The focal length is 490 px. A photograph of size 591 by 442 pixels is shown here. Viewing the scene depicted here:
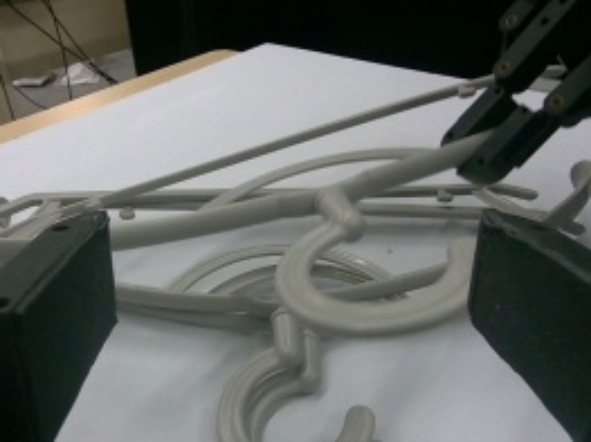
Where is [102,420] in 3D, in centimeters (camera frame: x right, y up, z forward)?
(-8.6, -8.9, 21.2)

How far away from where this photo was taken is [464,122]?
9.35 inches

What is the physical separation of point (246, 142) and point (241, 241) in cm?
14.3

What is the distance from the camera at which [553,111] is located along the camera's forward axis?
207 millimetres

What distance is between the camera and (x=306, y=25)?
3.905 ft

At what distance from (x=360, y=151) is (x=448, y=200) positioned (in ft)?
0.296

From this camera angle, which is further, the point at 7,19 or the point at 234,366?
the point at 7,19

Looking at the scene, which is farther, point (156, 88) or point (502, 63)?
point (156, 88)

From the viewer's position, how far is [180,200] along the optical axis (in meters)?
0.316

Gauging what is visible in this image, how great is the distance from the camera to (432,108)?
19.69 inches

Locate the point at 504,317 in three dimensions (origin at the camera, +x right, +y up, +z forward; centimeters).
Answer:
(3.9, -1.8, 9.5)

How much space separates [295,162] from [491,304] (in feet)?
1.043

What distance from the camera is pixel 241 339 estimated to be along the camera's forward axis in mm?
254

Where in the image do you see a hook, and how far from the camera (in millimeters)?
(237, 416), 211 millimeters

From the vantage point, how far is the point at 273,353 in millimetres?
232

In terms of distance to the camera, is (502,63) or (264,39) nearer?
(502,63)

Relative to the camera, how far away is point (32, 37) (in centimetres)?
143.1

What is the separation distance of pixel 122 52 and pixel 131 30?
422 mm
